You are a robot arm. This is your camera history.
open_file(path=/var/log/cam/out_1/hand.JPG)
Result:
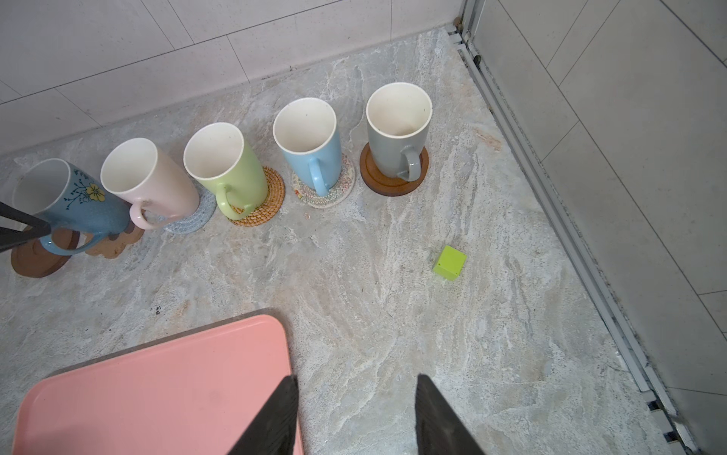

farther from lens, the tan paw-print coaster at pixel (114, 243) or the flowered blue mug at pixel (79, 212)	The tan paw-print coaster.
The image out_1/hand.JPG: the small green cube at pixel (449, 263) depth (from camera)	33 centimetres.
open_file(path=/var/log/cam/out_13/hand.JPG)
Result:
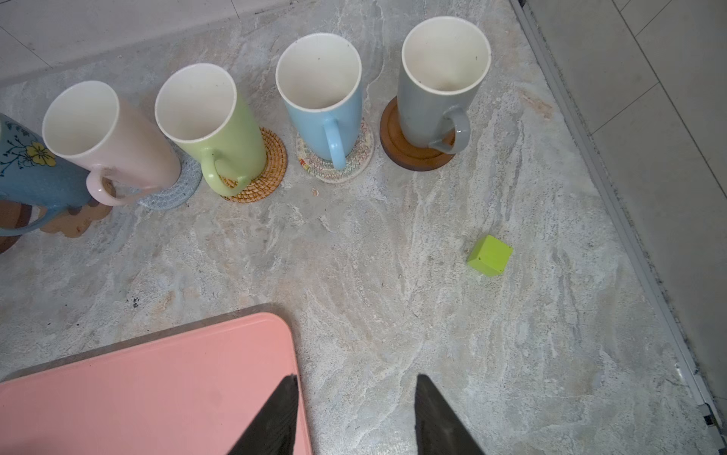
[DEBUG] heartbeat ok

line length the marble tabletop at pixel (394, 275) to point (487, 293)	11 centimetres.
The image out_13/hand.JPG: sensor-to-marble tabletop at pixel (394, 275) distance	31 centimetres.
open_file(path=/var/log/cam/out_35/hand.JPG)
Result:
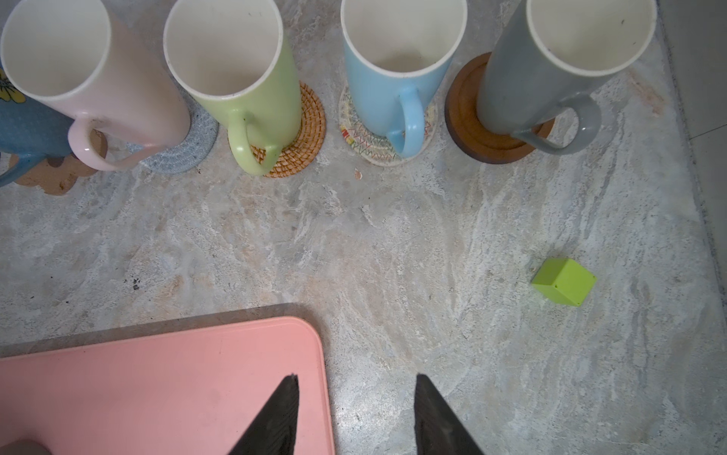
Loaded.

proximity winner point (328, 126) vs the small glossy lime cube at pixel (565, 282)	The small glossy lime cube at pixel (565, 282).
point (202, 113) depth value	28 centimetres.
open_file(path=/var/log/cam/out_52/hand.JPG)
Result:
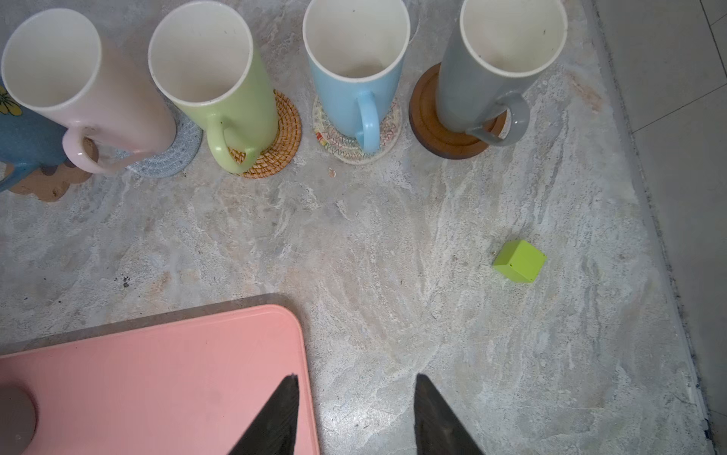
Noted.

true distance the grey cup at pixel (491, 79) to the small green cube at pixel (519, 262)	16 centimetres.
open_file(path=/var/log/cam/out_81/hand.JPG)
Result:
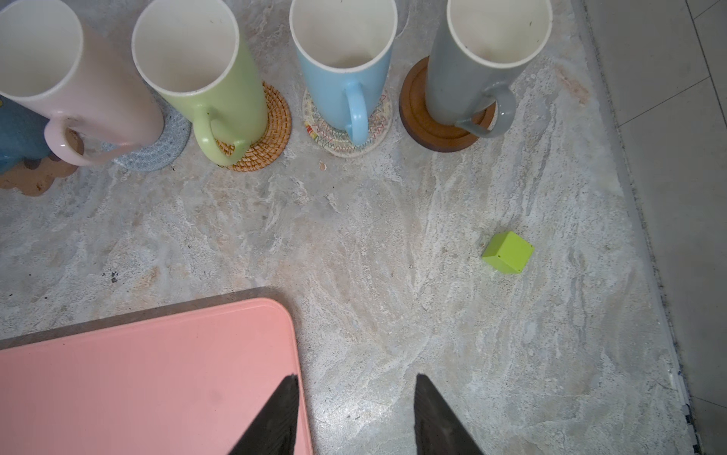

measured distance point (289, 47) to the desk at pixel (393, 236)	25 centimetres.
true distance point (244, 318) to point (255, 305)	2 centimetres.
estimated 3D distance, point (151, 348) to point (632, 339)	53 centimetres.
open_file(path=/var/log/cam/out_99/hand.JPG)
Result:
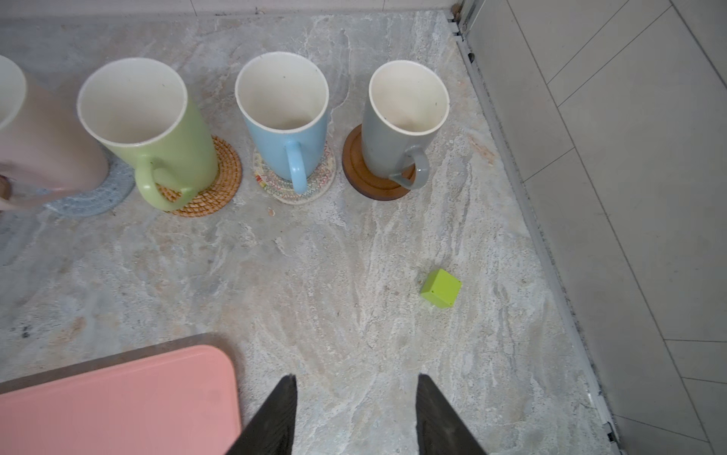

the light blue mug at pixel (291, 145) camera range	23 centimetres.
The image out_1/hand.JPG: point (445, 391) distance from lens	31 centimetres.
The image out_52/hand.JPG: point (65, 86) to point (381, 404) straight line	42 centimetres.
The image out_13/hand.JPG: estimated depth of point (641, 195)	33 centimetres.
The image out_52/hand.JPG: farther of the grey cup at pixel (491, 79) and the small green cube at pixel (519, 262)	The small green cube.
